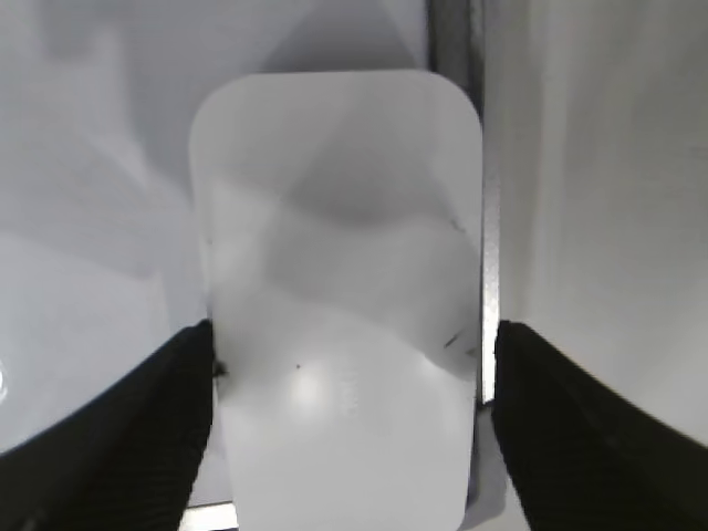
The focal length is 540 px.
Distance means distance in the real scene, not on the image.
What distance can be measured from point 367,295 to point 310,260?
1.4 centimetres

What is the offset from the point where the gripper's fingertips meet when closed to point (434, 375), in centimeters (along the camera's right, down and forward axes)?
(1.9, 0.4, 0.2)

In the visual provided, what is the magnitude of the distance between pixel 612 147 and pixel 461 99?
0.069 m

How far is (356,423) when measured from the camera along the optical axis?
125 mm

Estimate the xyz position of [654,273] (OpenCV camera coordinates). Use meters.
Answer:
(0.092, 0.009, 0.169)

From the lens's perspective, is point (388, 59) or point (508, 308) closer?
point (388, 59)

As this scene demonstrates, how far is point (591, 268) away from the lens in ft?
0.543

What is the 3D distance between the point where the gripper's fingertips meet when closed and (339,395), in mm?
9

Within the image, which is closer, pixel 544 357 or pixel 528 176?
pixel 544 357

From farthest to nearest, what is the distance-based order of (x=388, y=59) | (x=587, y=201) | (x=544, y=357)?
1. (x=587, y=201)
2. (x=388, y=59)
3. (x=544, y=357)

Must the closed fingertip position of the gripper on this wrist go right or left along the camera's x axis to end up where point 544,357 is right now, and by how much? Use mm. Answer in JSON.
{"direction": "right", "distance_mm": 36}

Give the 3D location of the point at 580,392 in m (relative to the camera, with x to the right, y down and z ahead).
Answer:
(0.036, 0.024, 0.089)

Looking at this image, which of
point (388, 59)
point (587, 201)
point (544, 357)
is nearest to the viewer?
point (544, 357)

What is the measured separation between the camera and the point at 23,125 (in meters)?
0.128

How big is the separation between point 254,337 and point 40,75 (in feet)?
0.255

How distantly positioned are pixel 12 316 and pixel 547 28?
156 mm

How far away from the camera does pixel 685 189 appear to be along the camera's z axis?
0.159 m

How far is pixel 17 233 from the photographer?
136 mm

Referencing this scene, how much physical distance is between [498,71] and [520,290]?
2.56 inches

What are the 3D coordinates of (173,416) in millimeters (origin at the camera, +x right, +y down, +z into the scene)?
(-32, 30, 95)

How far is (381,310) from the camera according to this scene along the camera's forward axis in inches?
4.54

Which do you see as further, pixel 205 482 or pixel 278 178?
pixel 205 482

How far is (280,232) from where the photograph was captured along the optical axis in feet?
0.356

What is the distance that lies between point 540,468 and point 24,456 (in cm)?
8.1

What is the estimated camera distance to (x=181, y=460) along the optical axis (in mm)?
100

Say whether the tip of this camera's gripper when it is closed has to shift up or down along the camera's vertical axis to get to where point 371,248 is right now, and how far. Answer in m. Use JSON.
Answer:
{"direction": "up", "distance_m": 0.025}

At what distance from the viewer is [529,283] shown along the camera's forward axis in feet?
0.541
